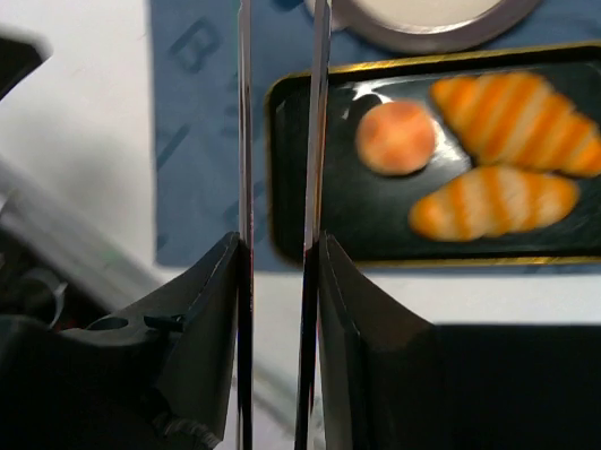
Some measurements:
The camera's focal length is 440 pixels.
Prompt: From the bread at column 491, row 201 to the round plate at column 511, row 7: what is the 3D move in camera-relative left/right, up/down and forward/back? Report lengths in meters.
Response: right 0.028 / up 0.167 / forward 0.025

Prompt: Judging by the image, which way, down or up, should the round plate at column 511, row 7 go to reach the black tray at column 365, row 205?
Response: down

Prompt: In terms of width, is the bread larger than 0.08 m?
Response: no

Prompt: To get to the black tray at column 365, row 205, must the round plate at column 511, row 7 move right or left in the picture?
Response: left

